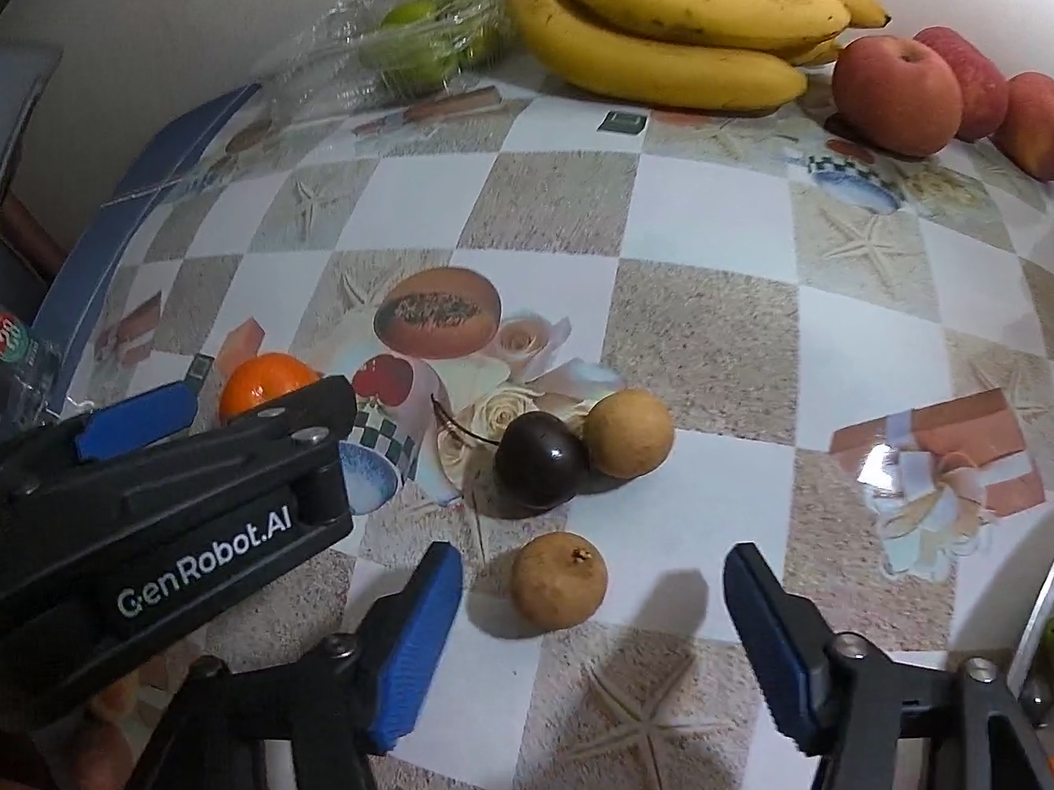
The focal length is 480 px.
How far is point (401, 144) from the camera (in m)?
0.215
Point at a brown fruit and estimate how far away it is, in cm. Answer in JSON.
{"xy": [628, 430], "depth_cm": 12.7}
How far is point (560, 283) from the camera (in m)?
0.171
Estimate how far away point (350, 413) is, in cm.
14.0
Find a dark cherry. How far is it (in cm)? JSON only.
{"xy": [541, 458], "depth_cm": 13.0}
